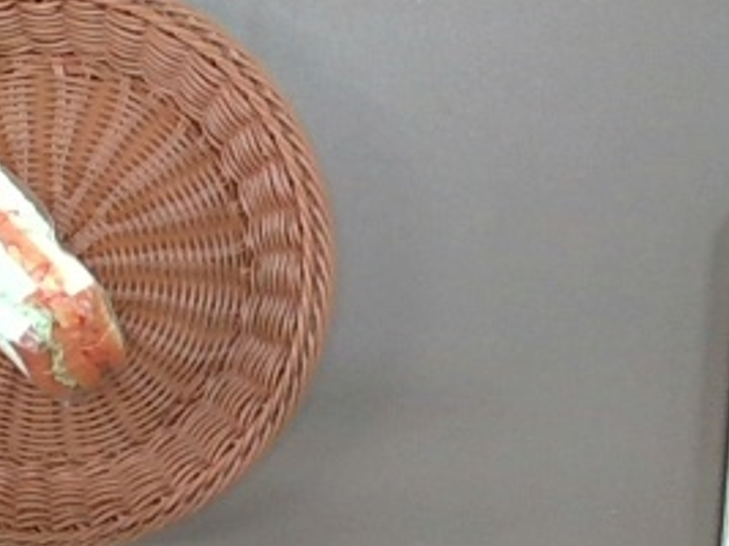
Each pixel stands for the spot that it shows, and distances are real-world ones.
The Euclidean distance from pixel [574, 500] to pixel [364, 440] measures 12.8 centimeters.
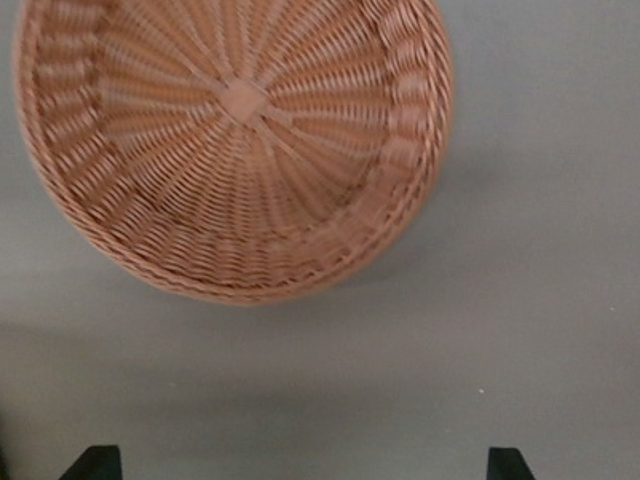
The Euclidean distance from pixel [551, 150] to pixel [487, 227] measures 7.7 centimeters.
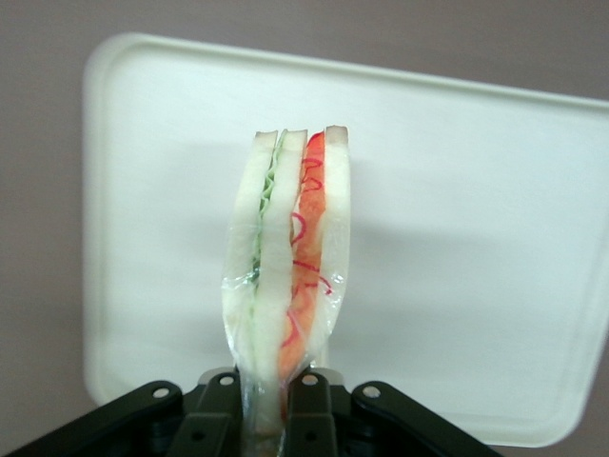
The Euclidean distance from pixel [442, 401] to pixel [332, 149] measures 24.1 centimeters.
